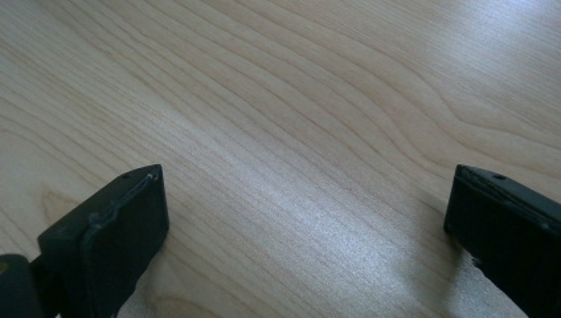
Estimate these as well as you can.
(1) what is distance of pixel 373,259 to the camera
Solution: 3.6 inches.
(2) Q: distance between pixel 438,145 and pixel 532,35?
Solution: 3.4 inches.
(3) Pixel 473,199 is how far from pixel 229,281?
Solution: 2.9 inches.
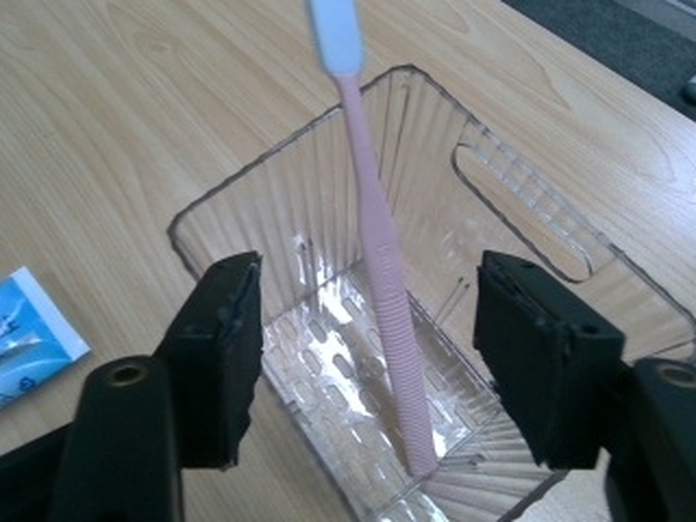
(4) what is distance of pixel 244,468 to the camera
Solution: 7.9 inches.
(5) Q: distance between pixel 246,353 and pixel 244,468?
Solution: 5.5 inches.
(6) Pixel 479,386 is how far from pixel 520,494?
Solution: 4.6 inches.
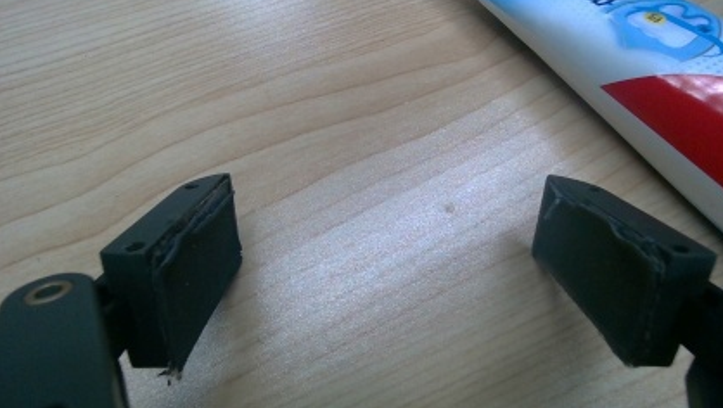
(7) what is distance of pixel 255,324 to the camera
Solution: 3.8 inches.
(8) Q: distance between pixel 493,363 and pixel 319,30?
Solution: 4.9 inches.
(9) Pixel 365,56 is how far from pixel 331,25?
Solution: 0.8 inches.
